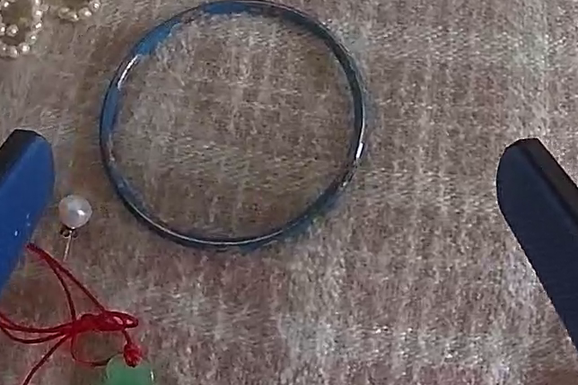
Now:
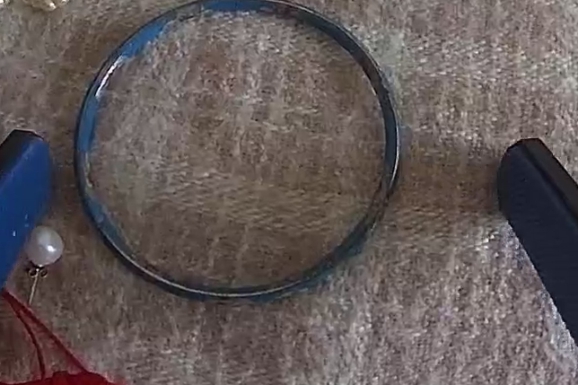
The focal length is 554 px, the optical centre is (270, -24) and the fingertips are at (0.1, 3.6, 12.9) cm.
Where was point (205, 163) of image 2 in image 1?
[205, 137]
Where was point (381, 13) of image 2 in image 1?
[351, 8]
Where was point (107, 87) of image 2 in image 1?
[126, 80]
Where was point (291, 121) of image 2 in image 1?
[276, 101]
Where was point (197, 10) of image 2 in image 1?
[197, 14]
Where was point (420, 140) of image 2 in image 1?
[385, 112]
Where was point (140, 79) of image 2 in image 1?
[152, 72]
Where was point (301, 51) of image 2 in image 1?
[284, 43]
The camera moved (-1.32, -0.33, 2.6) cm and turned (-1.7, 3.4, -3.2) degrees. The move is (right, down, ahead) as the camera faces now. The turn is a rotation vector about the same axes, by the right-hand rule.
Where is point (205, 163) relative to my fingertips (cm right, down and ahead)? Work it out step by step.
In image 1: (205, 137)
Lens distortion: small
With the camera's turn undone = (205, 137) rotated by (1.7, -3.4, 3.2) degrees = (164, 116)
Disparity in y = 116 - 163 = -47 px
Pixels from centre = 116 - (-24) = 140 px
Depth = (focal length · move down - pixels from centre · move ahead) / disparity = (554 · (-0.33) - 140 · 2.6) / (-47) = (-182.82 - 364) / (-47) = -546.82 / (-47) = 11.6 cm
Right of the camera ≈ -1.4 cm
Down from the camera ≈ 4.1 cm
From the fingertips = (right, down, depth) - fingertips = (-1.4, 4.1, 11.6) - (0.1, 3.6, 12.9) = (-1.5, 0.5, -1.3) cm
Between the fingers? yes
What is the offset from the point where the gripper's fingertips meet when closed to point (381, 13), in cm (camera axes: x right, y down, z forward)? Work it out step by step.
In image 1: (351, 8)
Lens distortion: small
With the camera's turn undone = (351, 8) rotated by (1.7, -3.4, 3.2) degrees = (316, -5)
Disparity in x = 316 - 381 = -65 px
Pixels from centre = 316 - 270 = 46 px
Depth = (focal length · move right - pixels from centre · move ahead) / disparity = (554 · (-1.32) - 46 · 2.6) / (-65) = (-731.28 - 119.6) / (-65) = -850.88 / (-65) = 13.1 cm
Right of the camera = (x - centre x) · depth / focal length = (381 - 270) · 13.1 / 554 = 2.6 cm
Down from the camera = (y - centre y) · depth / focal length = (13 - (-24)) · 13.1 / 554 = 0.9 cm
From the fingertips = (right, down, depth) - fingertips = (2.6, 0.9, 13.1) - (0.1, 3.6, 12.9) = (2.5, -2.7, 0.2) cm
Between the fingers? no
